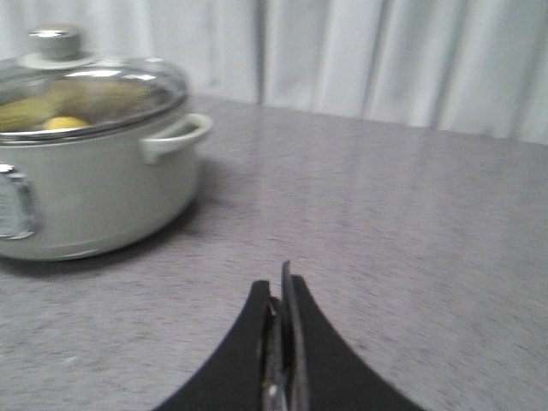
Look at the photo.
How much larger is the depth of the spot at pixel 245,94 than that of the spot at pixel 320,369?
72.3 centimeters
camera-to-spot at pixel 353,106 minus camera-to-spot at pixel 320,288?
35.4 centimeters
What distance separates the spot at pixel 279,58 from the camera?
74.0 centimeters
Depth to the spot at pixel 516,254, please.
44.2 centimeters
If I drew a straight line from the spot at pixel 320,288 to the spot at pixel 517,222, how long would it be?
26.5 centimeters
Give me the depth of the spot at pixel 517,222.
49.1 centimeters
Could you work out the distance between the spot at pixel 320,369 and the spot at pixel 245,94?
75.8 centimeters
